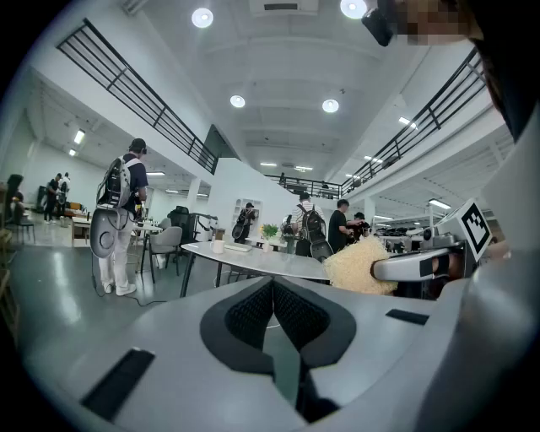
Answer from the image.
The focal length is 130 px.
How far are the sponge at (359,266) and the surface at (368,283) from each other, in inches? Estimated: 1.1 in.
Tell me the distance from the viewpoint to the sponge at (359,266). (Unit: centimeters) The depth is 14.0 cm.
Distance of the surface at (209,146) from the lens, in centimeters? Somewhere near 437.2 cm.
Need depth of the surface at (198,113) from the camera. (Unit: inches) Maybe 129.4 in.
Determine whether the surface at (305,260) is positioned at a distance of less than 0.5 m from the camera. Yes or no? no
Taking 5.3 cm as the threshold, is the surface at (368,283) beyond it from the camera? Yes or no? yes
